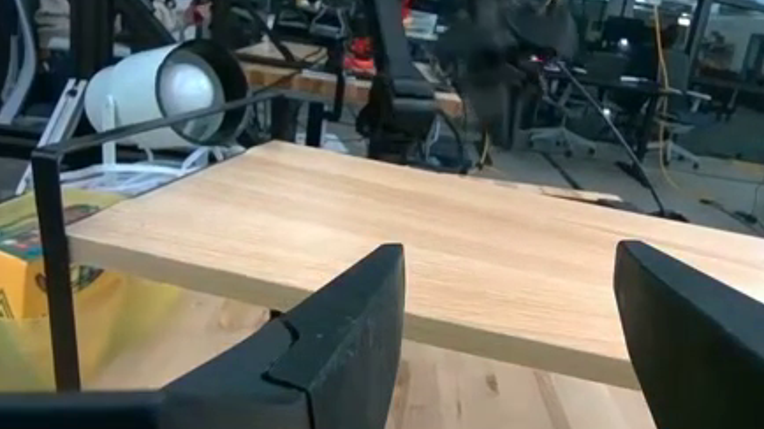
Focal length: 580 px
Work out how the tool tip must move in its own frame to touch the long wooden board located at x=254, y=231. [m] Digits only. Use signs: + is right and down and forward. [-0.109, 0.060, 0.145]
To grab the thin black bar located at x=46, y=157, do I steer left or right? left
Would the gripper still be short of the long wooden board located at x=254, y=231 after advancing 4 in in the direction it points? Yes
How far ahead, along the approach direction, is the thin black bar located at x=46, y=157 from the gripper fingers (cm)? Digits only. 11.6
